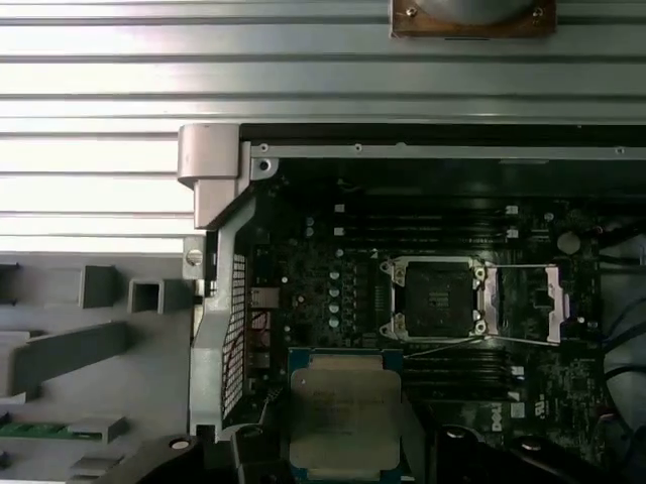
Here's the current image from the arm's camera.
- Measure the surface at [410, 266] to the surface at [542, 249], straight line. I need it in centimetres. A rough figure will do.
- The distance is about 12 centimetres.
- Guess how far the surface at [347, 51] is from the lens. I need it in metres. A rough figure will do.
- Close to 0.39 metres.
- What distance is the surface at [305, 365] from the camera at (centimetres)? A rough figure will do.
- The depth is 16 centimetres.
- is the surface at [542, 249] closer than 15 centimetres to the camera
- no
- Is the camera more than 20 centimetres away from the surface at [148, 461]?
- no
